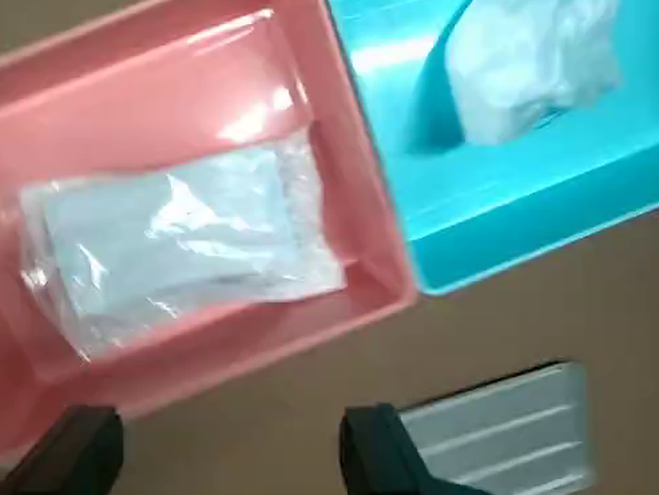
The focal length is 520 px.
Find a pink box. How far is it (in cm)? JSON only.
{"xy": [225, 62], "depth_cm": 40.9}
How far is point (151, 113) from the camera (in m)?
0.41
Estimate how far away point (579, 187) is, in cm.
43.6
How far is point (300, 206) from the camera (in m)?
0.41
